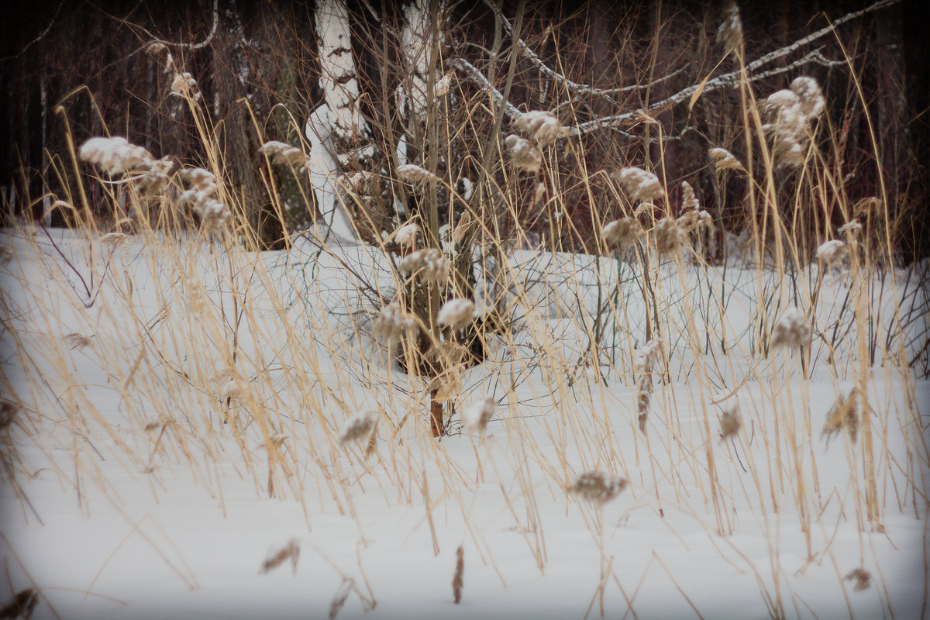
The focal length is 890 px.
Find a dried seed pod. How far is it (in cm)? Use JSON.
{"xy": [598, 487], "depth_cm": 168.7}
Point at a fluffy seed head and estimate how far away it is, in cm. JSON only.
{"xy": [115, 155], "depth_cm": 205.5}
